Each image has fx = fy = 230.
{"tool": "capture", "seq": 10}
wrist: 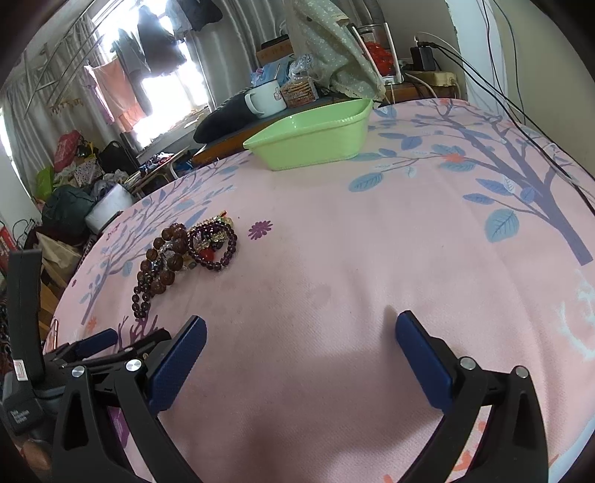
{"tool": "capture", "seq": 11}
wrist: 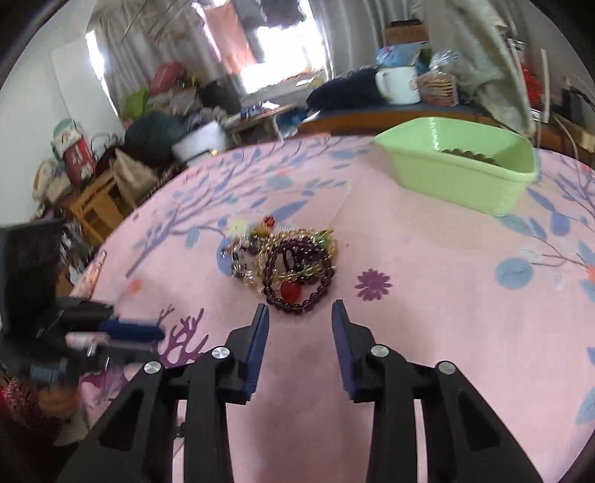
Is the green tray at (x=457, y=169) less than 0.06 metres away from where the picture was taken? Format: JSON {"result": false}
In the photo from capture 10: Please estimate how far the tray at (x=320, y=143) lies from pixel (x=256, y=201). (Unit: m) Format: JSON {"result_m": 0.101}
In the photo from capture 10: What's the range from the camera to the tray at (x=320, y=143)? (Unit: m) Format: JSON {"result_m": 0.243}
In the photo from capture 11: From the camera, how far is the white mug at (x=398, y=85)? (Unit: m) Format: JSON {"result_m": 0.324}
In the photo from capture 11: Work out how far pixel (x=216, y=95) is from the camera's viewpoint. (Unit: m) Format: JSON {"result_m": 1.765}
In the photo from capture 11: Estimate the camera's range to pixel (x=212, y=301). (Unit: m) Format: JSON {"result_m": 0.189}
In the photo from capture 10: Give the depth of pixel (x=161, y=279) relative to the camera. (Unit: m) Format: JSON {"result_m": 0.198}
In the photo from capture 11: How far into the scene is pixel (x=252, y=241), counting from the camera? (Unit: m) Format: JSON {"result_m": 0.208}
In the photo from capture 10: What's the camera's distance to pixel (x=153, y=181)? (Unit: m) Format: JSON {"result_m": 1.610}
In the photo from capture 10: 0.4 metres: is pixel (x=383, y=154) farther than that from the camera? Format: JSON {"result": false}
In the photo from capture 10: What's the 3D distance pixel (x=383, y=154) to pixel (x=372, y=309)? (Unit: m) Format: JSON {"result_m": 0.201}
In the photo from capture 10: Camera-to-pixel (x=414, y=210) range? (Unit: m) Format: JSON {"result_m": 0.159}
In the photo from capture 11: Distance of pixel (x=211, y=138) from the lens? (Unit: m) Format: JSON {"result_m": 1.560}
